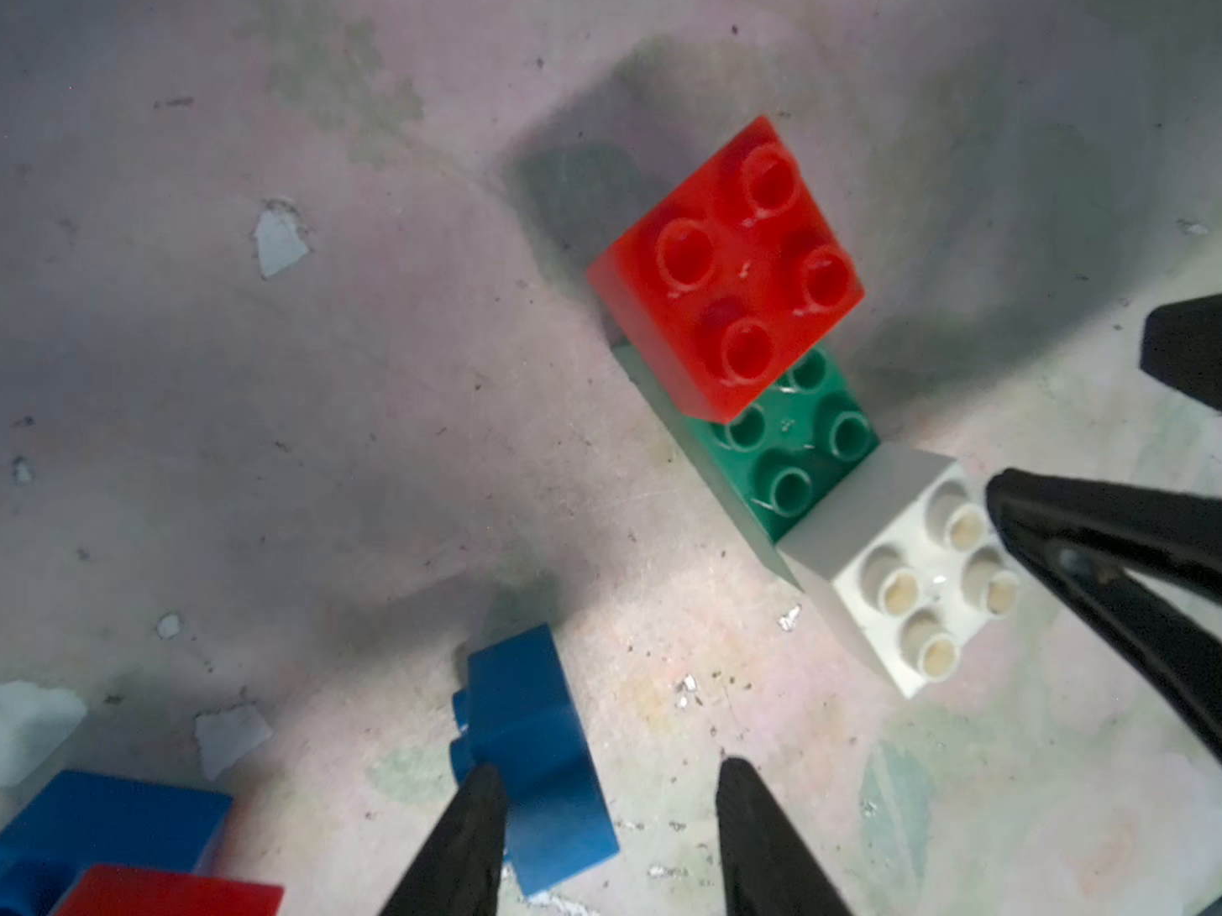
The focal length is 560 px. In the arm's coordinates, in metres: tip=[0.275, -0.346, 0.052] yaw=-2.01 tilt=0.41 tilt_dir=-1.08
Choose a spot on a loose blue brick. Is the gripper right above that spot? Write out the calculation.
Loose blue brick: pixel (532, 755)
Spot straight below the gripper: (600, 743)
Error right in the picture ≈ -0.012 m
Error up in the picture ≈ 0.000 m
Picture right, in the arm's axes = (cos(yaw), sin(yaw)) = (cos(-2.01), sin(-2.01)) = (-0.425, -0.905)
Picture up, in the arm's axes = (-sin(yaw), cos(yaw)) = (0.905, -0.425)
Move = error right × picture right + error up × picture up = -0.012 × (-0.425, -0.905) + 0.000 × (0.905, -0.425) = (0.005, 0.011) m
New position = tip + move = (0.275, -0.346) + (0.005, 0.011) = (0.280, -0.335) m
Distance to move = √(0.005² + 0.011²) = 0.012 m
Lined up (within 0.02 m)? 0.012 < 0.02, so yes
